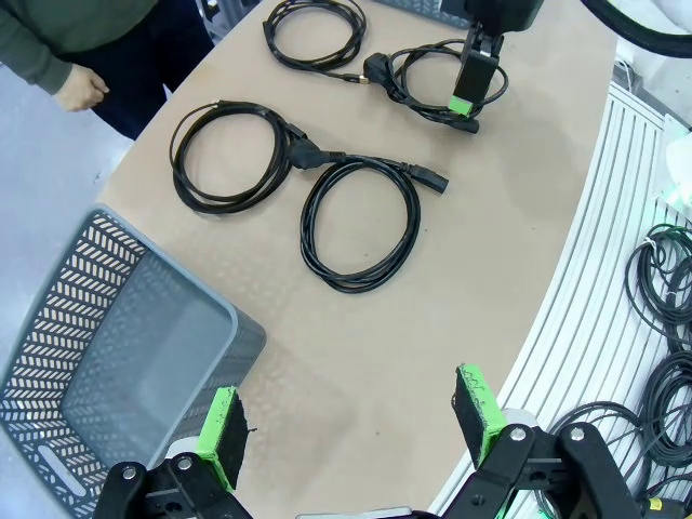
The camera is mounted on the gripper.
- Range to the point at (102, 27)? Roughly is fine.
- Looks like 55cm.
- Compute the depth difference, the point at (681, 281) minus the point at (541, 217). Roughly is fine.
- Looks like 9cm.
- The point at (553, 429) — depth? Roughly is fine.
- About 50cm from the camera.
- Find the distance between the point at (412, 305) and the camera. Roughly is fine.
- It's roughly 43cm from the lens.
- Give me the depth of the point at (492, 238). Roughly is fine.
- Looks like 44cm.
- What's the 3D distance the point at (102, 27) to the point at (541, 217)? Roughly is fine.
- Roughly 83cm.
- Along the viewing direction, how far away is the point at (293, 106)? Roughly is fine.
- 50cm.
